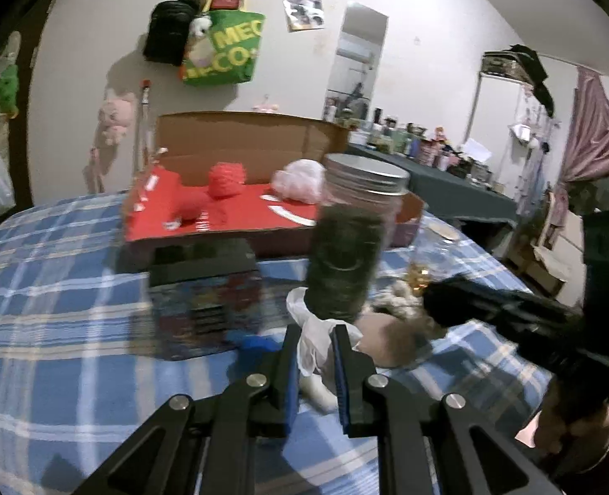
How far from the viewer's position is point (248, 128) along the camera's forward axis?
42.2 centimetres

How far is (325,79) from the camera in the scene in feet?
3.919

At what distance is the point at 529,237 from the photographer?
172.3 centimetres

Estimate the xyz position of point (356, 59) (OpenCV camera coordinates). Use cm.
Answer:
(86.4, -337.4, 359.2)

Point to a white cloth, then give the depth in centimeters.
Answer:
(315, 345), 11.3 centimeters

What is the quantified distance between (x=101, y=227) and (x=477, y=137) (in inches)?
91.01

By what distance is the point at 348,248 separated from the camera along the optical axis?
166 mm

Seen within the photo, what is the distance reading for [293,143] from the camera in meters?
0.469

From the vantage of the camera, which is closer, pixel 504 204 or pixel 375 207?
pixel 375 207

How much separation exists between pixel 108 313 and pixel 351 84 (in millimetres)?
4777

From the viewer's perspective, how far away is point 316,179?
40.8 cm

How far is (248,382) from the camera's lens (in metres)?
0.075

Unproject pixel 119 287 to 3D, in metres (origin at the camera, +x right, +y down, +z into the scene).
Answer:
(-0.171, 0.033, 0.188)

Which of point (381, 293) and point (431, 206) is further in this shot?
point (431, 206)

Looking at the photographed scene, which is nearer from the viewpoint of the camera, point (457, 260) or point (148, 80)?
point (457, 260)

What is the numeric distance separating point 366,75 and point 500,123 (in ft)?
10.723

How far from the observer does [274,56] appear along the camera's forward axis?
3.414 ft

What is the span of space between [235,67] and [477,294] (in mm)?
1159
